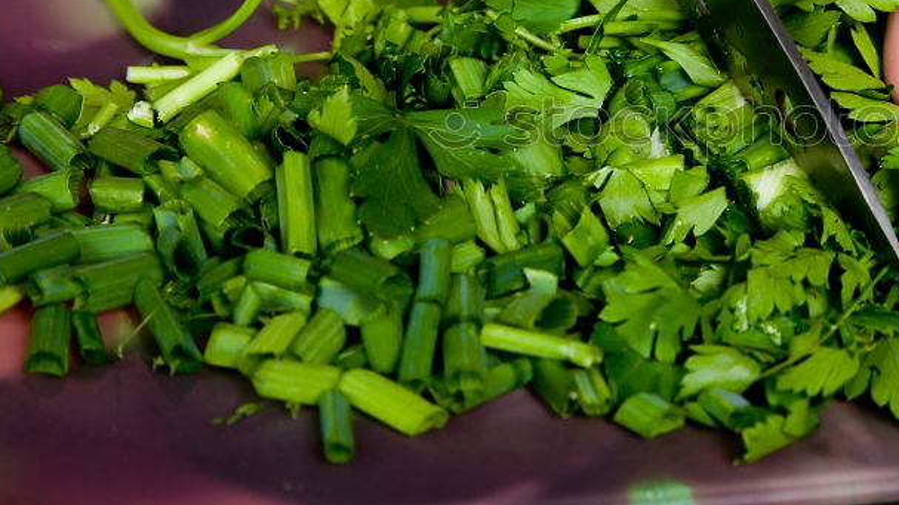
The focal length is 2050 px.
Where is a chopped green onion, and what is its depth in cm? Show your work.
Pixel: (541, 345)
Edges: (482, 333), (603, 357)
Apparent size = sqrt((603 - 482)^2 + (357 - 333)^2) = 123 px
Physical size: about 2.0 cm
Distance from the camera = focal length * physical size / apparent size = 2050 * 2.0 / 123 = 33.3 cm
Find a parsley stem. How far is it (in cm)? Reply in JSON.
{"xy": [150, 30], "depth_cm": 40.1}
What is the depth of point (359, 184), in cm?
34.5
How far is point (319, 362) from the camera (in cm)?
33.0
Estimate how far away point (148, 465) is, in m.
0.317
